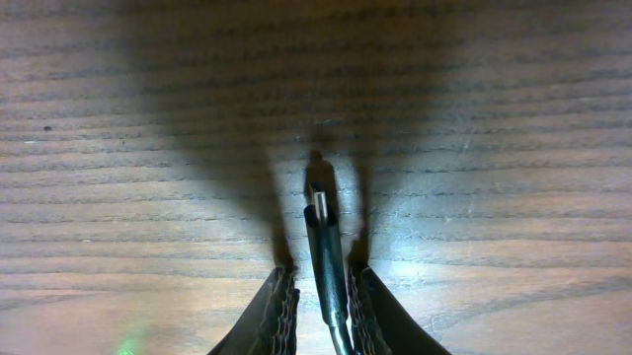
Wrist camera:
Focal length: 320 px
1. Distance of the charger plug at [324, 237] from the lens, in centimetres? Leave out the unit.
7.9
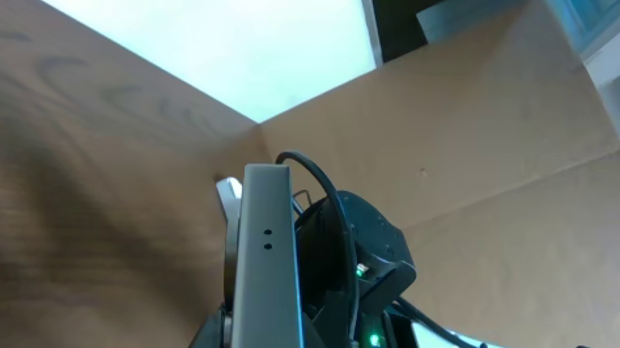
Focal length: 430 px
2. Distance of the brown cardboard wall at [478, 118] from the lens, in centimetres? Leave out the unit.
106.0
